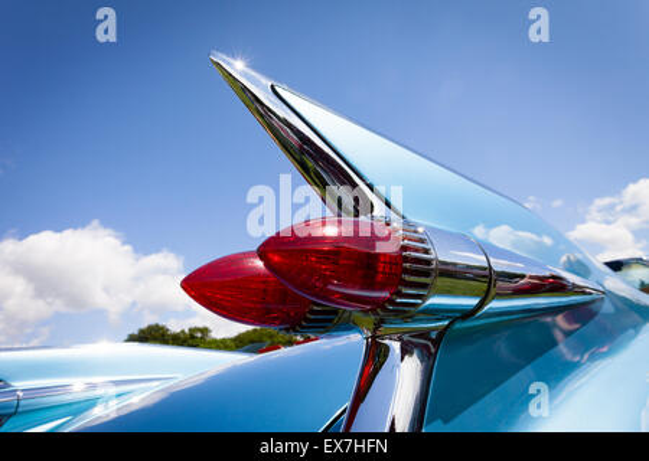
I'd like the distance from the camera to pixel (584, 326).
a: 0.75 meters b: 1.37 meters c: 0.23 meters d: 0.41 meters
a
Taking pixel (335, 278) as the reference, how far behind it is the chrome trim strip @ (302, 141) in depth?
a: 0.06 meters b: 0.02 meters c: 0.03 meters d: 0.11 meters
d
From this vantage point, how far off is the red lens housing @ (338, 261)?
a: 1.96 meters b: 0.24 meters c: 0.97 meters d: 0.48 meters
d
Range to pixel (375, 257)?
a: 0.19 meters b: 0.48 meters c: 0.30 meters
b
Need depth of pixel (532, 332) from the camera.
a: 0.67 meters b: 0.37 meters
a
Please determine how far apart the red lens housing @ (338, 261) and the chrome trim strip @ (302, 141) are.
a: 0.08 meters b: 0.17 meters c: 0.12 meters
b
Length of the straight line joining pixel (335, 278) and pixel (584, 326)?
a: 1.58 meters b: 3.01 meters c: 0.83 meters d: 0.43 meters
d
